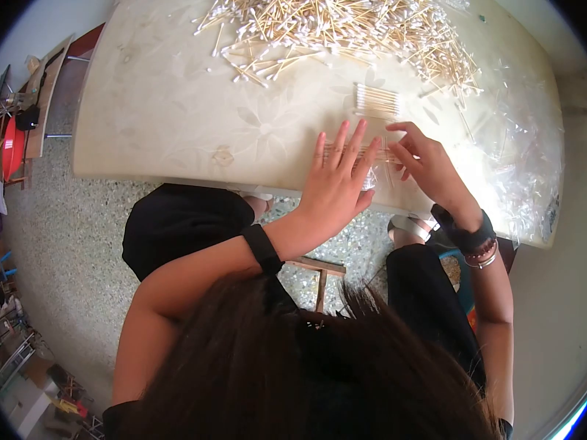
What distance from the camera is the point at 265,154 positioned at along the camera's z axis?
0.997 feet

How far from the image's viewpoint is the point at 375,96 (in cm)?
27.8

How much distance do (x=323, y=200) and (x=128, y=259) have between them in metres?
0.26

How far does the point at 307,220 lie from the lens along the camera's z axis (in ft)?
0.82

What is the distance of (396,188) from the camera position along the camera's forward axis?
1.007 ft

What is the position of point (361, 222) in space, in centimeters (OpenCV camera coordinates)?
(23.1, 0.9, 74.1)

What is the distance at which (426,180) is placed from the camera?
0.24 m

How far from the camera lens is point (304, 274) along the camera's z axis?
79.2 centimetres

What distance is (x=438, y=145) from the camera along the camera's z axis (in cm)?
22.7

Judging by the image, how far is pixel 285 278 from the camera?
789mm

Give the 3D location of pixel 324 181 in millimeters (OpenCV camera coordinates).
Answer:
(37, -47, 271)

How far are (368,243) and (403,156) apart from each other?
1.763ft

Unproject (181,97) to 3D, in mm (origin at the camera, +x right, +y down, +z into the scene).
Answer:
(-174, -194, 284)

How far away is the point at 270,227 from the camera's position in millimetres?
241

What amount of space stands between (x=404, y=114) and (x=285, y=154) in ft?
0.62

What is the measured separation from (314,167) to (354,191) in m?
0.06
